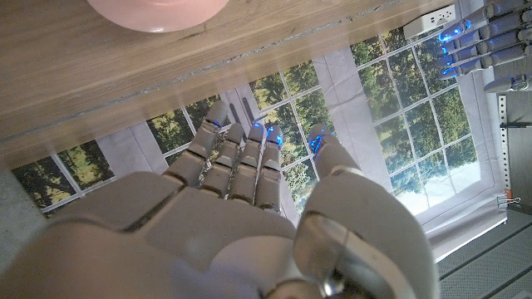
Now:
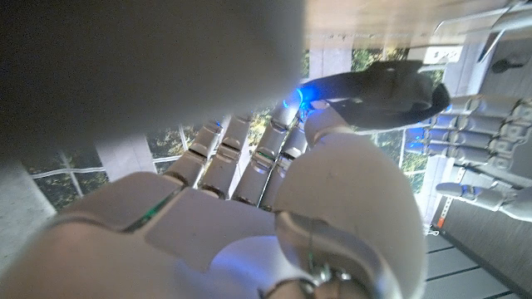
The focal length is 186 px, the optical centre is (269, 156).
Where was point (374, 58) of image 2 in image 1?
[373, 46]
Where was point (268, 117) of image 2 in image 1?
[292, 133]
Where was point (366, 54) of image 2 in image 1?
[364, 45]
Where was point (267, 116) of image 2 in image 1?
[290, 133]
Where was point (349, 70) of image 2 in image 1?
[354, 65]
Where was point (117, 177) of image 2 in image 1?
hidden
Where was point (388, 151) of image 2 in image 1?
[423, 127]
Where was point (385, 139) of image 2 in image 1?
[414, 116]
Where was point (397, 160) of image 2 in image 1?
[436, 133]
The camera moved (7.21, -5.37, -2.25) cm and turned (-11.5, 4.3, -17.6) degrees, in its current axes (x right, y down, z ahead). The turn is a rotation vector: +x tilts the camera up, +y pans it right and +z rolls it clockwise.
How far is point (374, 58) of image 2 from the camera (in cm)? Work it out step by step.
Same point in image 1: (373, 46)
Lens distortion: small, but non-square pixels can throw off triangulation
Depth by eye ≈ 63.7 cm
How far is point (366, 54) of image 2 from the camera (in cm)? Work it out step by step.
Same point in image 1: (364, 45)
Lens distortion: small, but non-square pixels can throw off triangulation
Depth by eye ≈ 62.5 cm
